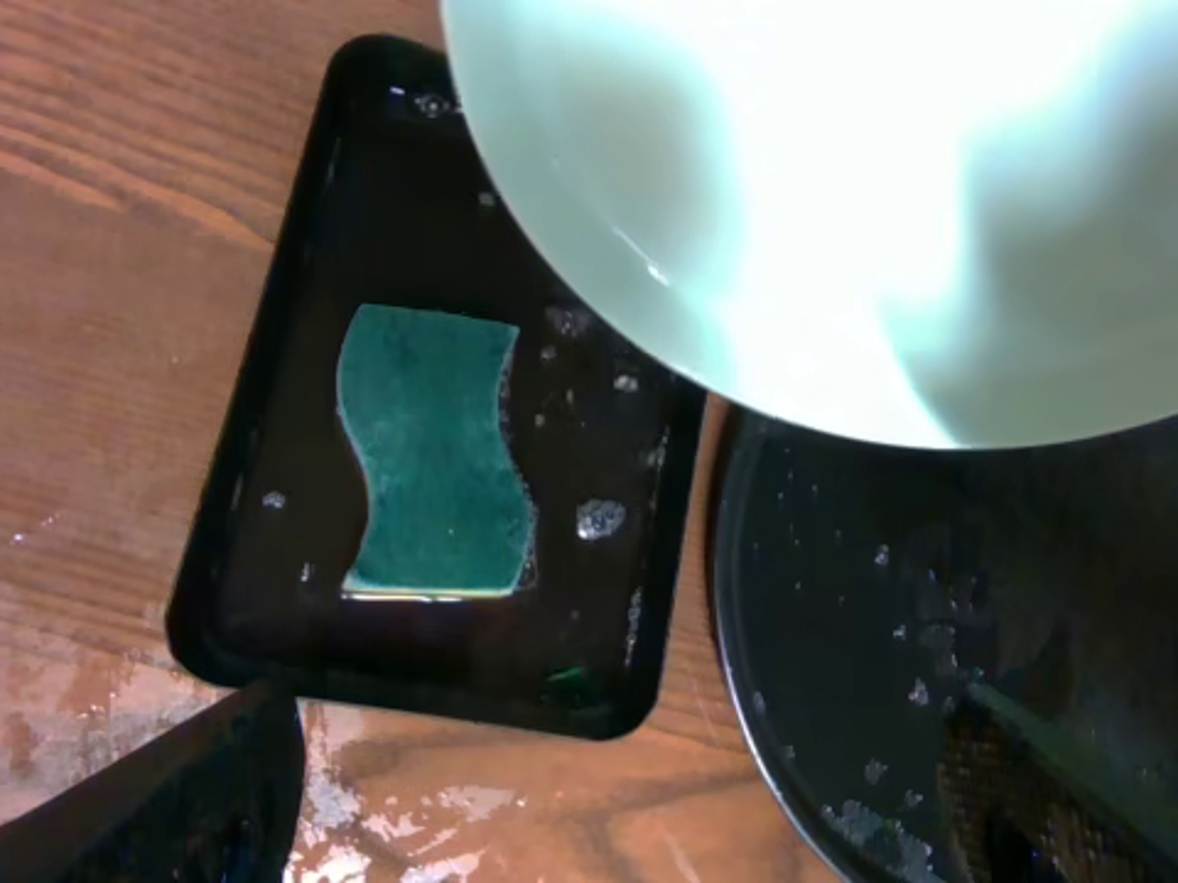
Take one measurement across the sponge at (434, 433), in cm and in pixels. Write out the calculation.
Real size ≈ 11.6 cm
Opposite edges: (430, 312), (441, 599)
Size in pixels = √((441 - 430)² + (599 - 312)²) = 287 px
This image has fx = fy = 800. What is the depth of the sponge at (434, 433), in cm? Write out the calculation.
Distance = focal length × real size / size in pixels = 800 × 11.6 / 287 = 32.3 cm
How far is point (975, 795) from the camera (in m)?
0.088
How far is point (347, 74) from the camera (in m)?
0.335
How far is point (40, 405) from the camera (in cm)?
30.9
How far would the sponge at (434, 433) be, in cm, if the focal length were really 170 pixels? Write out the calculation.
Distance = focal length × real size / size in pixels = 170 × 11.6 / 287 = 6.9 cm
